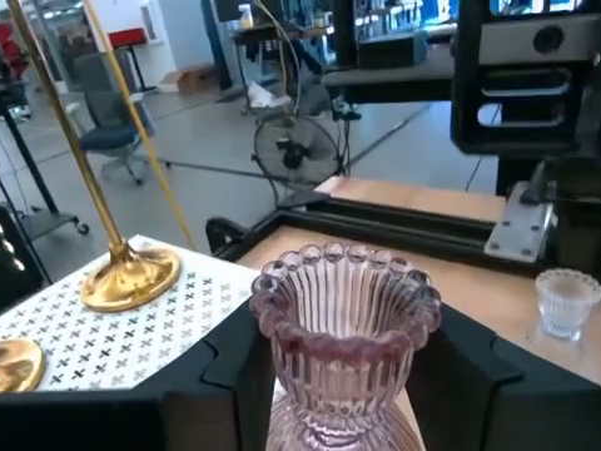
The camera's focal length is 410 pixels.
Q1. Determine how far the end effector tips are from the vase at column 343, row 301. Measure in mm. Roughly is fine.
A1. 5

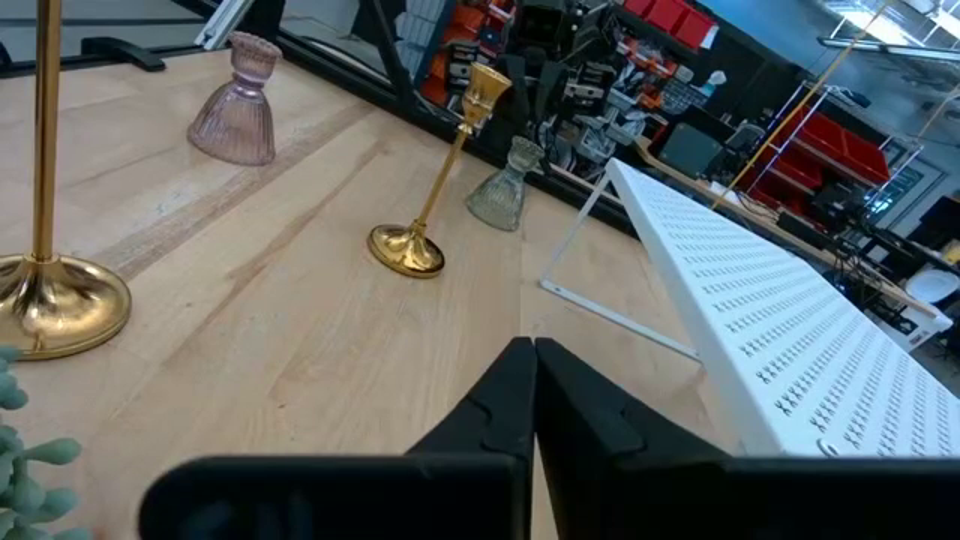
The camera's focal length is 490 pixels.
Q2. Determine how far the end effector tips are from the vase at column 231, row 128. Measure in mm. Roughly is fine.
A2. 389

